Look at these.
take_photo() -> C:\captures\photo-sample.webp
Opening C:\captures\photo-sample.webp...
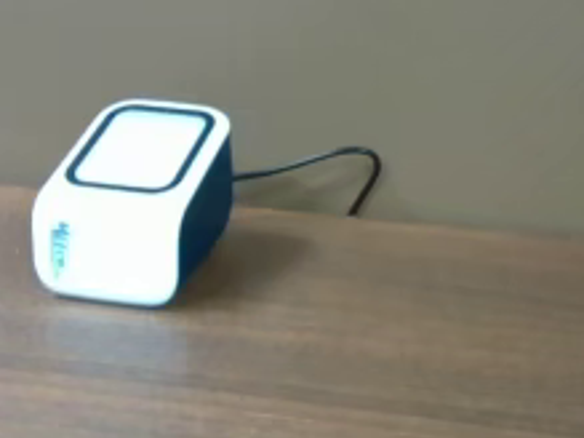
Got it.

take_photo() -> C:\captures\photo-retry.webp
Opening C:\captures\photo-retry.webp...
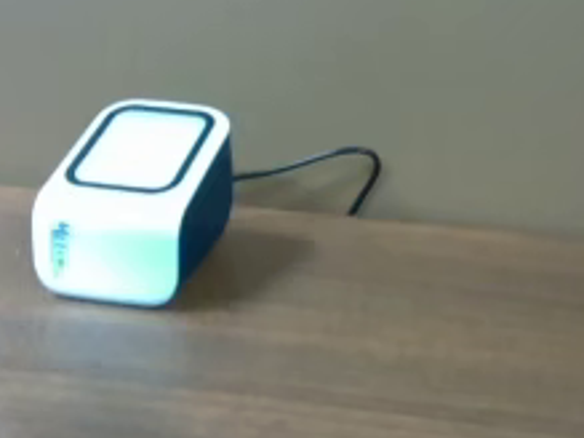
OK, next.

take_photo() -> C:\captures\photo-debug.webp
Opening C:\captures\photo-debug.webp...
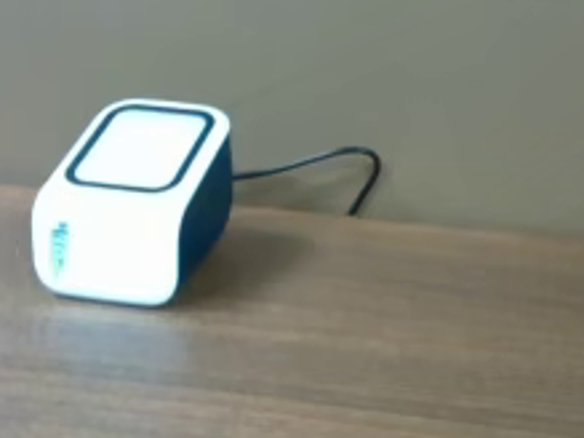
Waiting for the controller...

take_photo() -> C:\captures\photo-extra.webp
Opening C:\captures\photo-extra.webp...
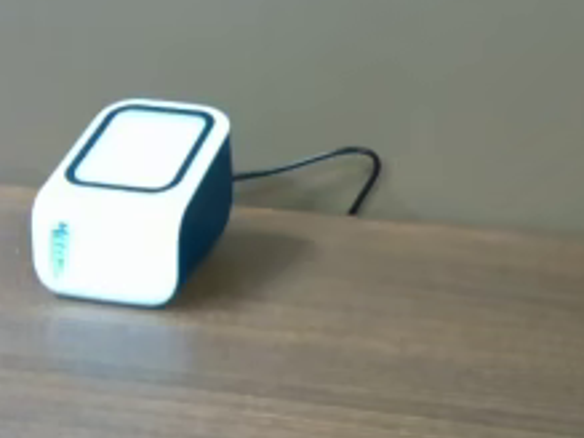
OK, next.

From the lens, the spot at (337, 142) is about 65.0 cm away.
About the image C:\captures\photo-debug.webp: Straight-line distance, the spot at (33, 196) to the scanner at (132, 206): 20.5 cm.
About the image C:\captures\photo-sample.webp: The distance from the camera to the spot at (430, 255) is 59.4 cm.
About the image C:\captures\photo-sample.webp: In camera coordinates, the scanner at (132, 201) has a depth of 52.5 cm.
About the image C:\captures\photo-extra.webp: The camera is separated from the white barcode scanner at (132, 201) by 52.5 cm.
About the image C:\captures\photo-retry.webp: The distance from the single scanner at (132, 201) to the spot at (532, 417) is 25.8 cm.
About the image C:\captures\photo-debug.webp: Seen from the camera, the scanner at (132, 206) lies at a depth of 52.1 cm.
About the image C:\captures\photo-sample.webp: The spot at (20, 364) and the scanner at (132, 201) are 10.6 cm apart.
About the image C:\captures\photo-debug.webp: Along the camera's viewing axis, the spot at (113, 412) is 44.4 cm out.
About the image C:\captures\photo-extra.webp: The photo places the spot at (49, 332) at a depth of 51.7 cm.
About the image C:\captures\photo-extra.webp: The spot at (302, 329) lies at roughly 50.9 cm from the camera.
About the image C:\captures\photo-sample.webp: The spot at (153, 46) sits 65.8 cm from the camera.
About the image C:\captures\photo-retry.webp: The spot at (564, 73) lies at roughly 58.2 cm from the camera.
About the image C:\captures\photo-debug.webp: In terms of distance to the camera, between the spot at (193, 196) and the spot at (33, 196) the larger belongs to the spot at (33, 196).
